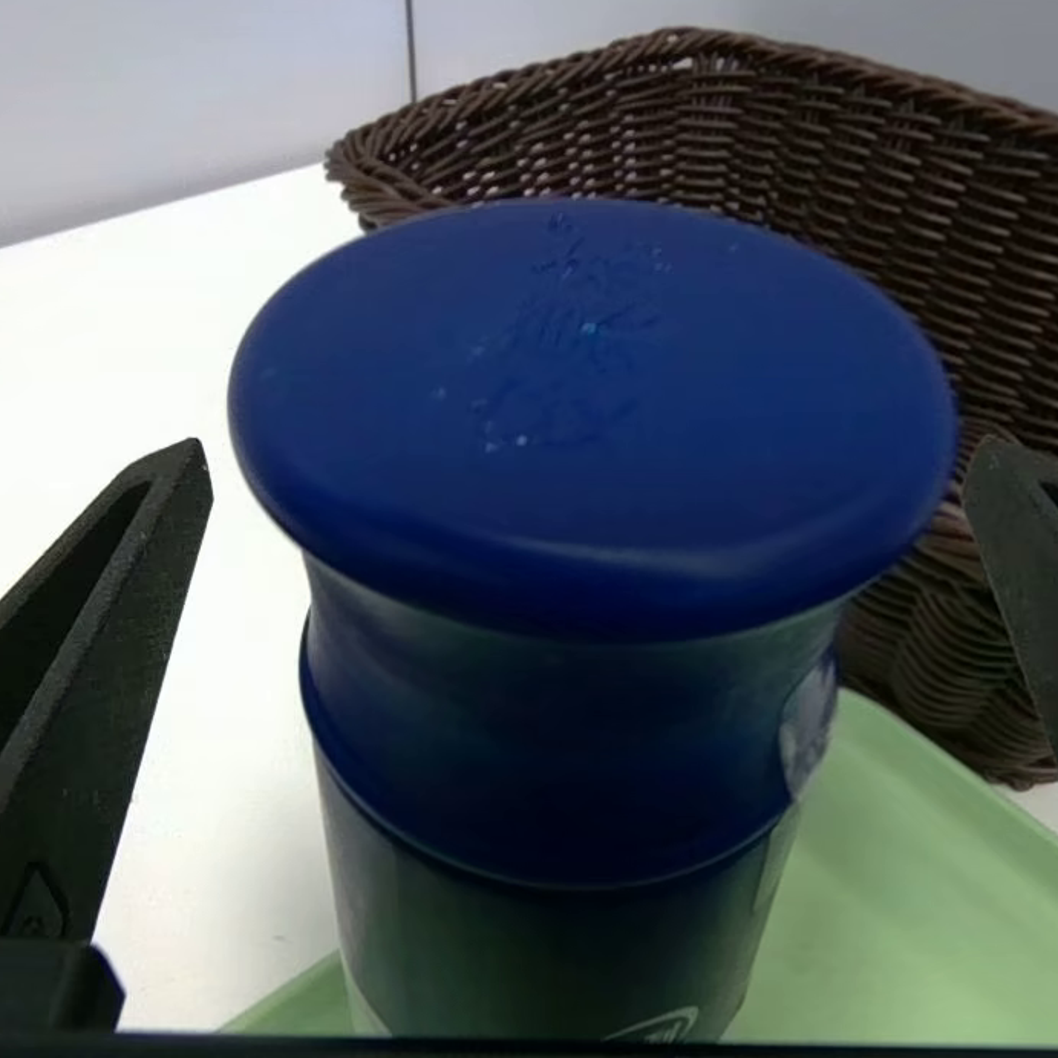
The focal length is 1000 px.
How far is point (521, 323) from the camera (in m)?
0.068
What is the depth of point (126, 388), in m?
0.394
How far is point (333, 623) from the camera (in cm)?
6.7
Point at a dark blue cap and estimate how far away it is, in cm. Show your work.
Location: (594, 409)
Opposite edges: (229, 403), (954, 435)
Size in pixels = sqrt((954 - 229)^2 + (435 - 403)^2) = 726 px
Actual size ≈ 4.5 cm
Depth = focal length * actual size / size in pixels = 1000 * 4.5 / 726 = 6.2 cm
